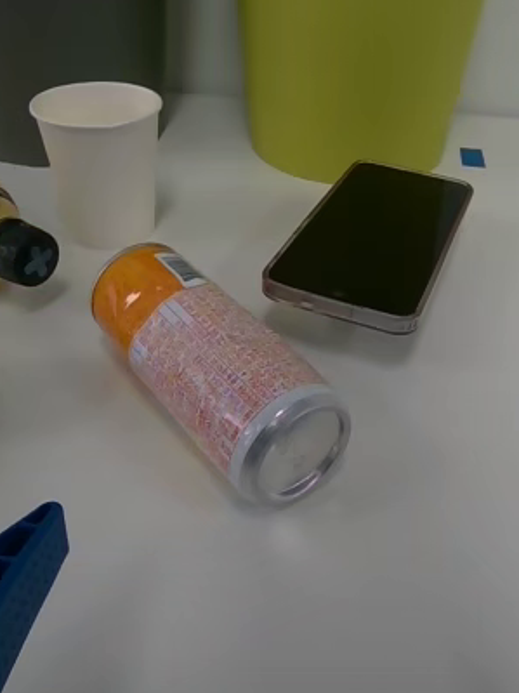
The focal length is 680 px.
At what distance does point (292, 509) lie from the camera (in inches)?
10.68

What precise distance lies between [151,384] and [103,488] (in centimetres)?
4.6

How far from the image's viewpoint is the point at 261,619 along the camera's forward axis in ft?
0.775

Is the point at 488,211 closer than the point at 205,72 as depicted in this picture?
Yes

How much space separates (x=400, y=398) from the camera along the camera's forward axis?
0.320 metres

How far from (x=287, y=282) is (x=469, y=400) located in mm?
103

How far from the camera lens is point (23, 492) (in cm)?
27.9

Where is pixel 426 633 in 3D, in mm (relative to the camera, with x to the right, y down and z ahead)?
(57, 98, 231)

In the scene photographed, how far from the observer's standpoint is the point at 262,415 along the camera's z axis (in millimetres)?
244

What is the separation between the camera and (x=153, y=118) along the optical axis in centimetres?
38.0

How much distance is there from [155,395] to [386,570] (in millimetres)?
118

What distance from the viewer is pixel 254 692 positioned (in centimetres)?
21.7

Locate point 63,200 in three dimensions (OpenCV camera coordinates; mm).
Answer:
(-114, -86, 406)

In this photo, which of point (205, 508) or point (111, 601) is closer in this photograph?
point (111, 601)

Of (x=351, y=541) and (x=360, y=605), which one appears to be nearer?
(x=360, y=605)

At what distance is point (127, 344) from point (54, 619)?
113 mm

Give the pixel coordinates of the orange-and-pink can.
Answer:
[217,367]

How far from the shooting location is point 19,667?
225 millimetres
